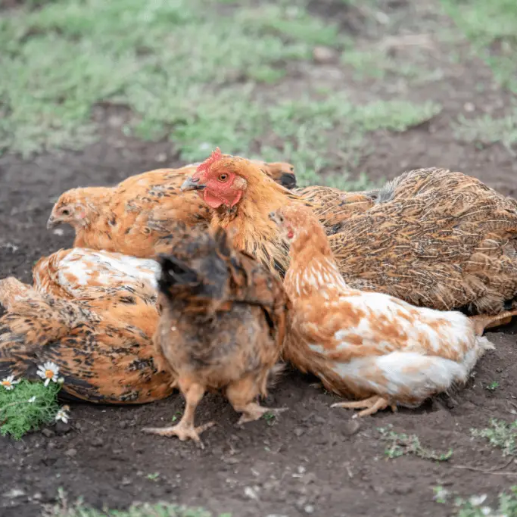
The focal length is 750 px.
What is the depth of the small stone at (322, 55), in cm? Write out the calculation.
Endpoints: (312, 55), (337, 55)
True size ≈ 29.0 cm
Size in the image = 337 − 312 = 25 px
Distance = focal length × true size ÷ size in the image = 750 × 29.0 ÷ 25 = 870.0 cm
